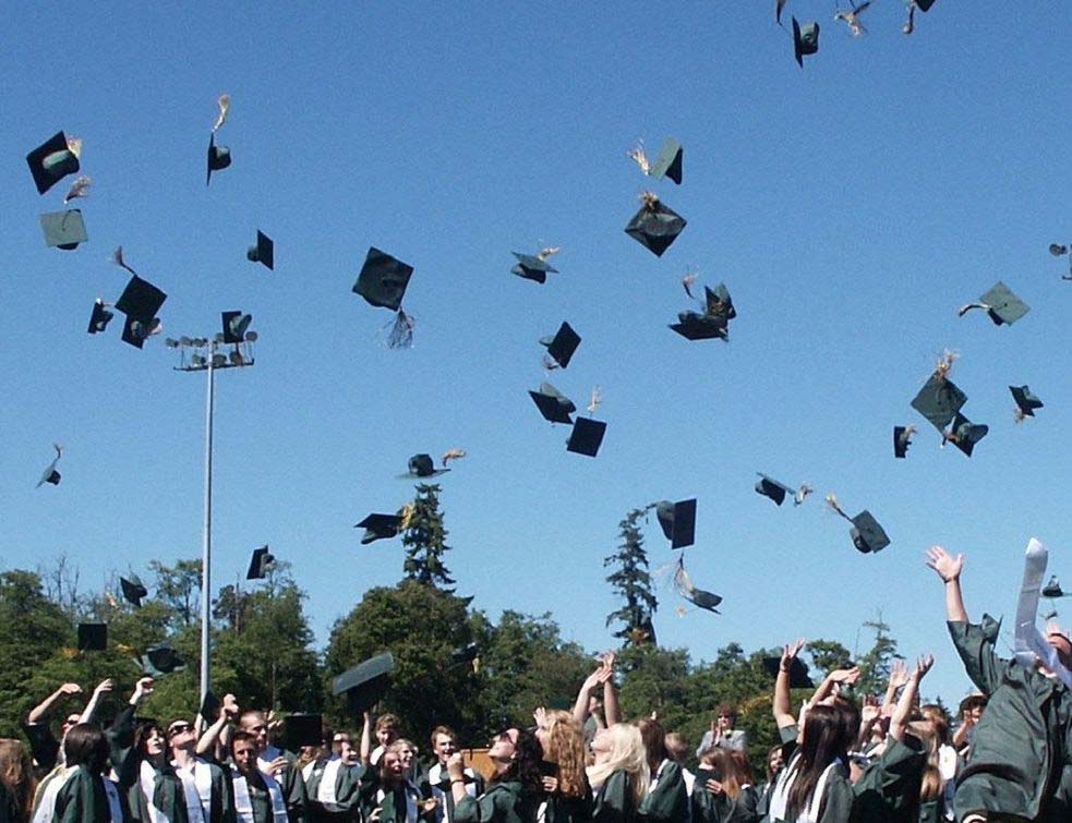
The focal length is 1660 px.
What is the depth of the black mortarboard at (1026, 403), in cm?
1457.0
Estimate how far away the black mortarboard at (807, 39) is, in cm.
1268.8
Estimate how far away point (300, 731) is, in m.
10.969
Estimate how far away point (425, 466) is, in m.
14.195
